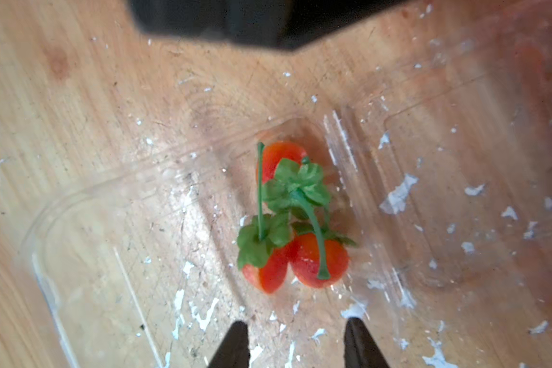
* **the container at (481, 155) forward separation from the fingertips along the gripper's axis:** 6.6 cm.
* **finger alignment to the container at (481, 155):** 7.9 cm right / 2.4 cm up.
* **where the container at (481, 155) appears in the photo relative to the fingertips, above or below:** Above.
